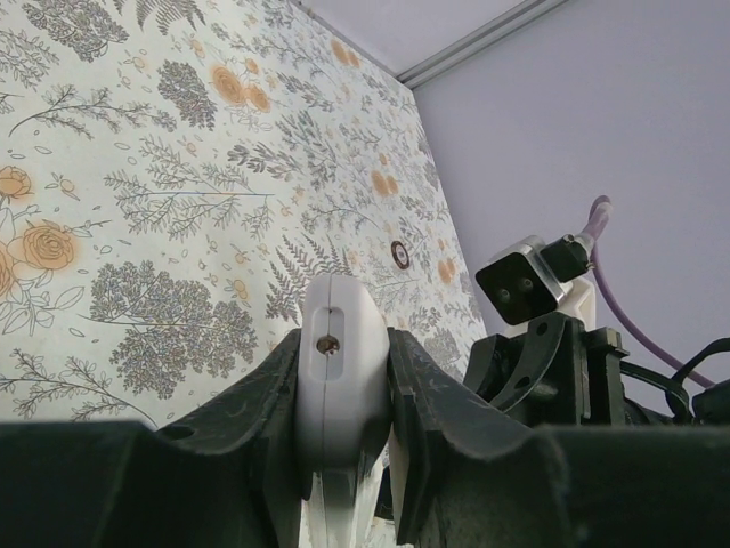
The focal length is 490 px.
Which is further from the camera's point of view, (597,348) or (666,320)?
(666,320)

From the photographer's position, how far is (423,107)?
936 mm

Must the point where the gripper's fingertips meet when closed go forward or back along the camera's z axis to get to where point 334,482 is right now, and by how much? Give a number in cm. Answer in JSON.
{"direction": "back", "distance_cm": 4.3}

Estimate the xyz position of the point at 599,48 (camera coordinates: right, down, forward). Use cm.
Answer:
(37.2, -35.8, 77.7)

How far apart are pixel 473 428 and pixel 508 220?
2.677 feet

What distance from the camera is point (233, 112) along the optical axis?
45.3 cm

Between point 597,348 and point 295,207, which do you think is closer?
point 597,348

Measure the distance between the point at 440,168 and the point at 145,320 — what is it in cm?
70.5

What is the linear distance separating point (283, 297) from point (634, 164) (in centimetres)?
61.0

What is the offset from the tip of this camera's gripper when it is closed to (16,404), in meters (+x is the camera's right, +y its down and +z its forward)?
(-0.168, 0.044, 0.087)

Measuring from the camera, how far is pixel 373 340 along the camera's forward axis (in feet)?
0.371

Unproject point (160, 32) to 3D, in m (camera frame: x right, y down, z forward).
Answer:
(-0.171, -0.201, 0.406)

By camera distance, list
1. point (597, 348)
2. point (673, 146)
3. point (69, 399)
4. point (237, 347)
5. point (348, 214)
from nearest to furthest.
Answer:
point (597, 348)
point (69, 399)
point (237, 347)
point (348, 214)
point (673, 146)

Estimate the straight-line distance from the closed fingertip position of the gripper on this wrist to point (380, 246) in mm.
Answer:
465

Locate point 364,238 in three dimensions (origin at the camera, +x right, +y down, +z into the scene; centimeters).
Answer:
(-0.1, -4.3, 58.4)

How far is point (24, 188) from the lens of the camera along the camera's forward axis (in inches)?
10.73

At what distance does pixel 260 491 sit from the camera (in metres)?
0.063

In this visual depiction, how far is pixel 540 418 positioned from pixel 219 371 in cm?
22.0

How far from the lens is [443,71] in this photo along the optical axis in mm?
912

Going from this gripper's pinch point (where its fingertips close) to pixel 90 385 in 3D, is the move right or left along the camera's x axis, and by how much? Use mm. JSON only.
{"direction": "left", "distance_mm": 149}

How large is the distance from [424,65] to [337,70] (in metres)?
0.297

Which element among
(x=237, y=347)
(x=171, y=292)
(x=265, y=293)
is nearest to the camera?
(x=171, y=292)

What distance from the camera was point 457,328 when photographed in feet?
2.410

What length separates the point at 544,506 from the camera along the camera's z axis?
1.50 inches

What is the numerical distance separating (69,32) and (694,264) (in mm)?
792

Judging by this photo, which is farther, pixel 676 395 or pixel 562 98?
pixel 562 98

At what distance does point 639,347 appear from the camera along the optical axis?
0.735m
